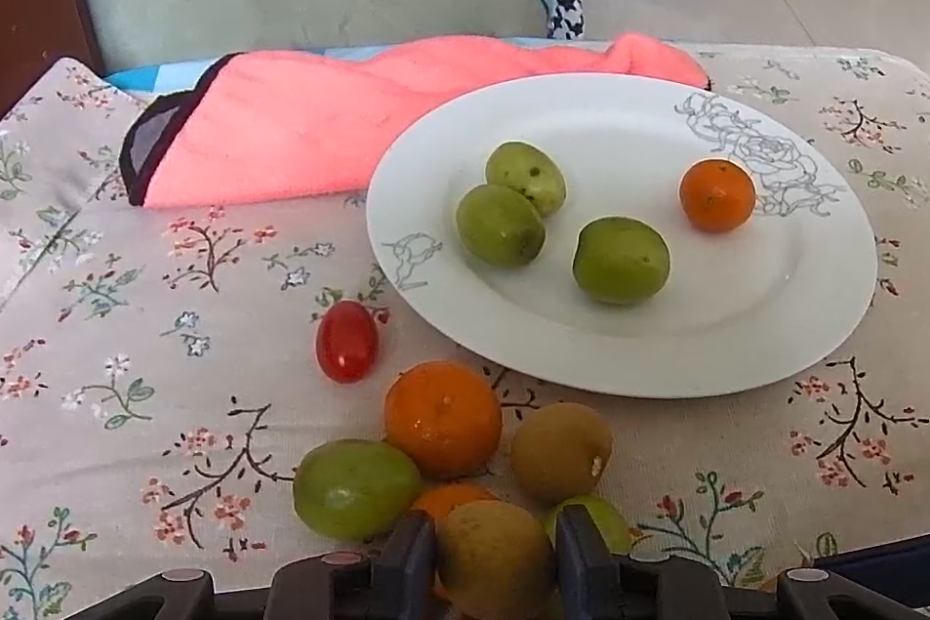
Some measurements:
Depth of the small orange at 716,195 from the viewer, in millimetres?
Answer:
265 millimetres
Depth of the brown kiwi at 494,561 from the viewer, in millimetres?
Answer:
145 millimetres
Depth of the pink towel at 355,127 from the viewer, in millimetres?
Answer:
310 millimetres
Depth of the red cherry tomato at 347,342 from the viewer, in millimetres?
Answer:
229 millimetres
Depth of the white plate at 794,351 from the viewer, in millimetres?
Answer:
227 millimetres
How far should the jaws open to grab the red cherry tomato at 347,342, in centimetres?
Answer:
2.1 centimetres
